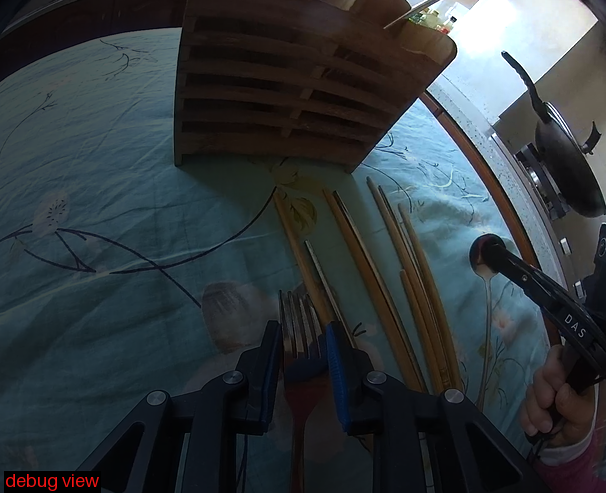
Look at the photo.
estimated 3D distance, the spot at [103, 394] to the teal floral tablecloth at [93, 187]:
11.6 cm.
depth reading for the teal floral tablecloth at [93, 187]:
11.4 cm.
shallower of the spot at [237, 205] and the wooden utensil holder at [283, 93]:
The wooden utensil holder at [283, 93].
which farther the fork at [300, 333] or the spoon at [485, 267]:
The spoon.
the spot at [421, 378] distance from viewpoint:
14.2 cm.
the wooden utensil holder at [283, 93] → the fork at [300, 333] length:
13.0 cm.
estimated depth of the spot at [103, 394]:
7.5 cm.
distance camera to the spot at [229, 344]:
11.2 cm.
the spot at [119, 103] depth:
14.8 cm.
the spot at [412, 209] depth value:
22.0 cm.
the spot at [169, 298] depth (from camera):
11.0 cm.
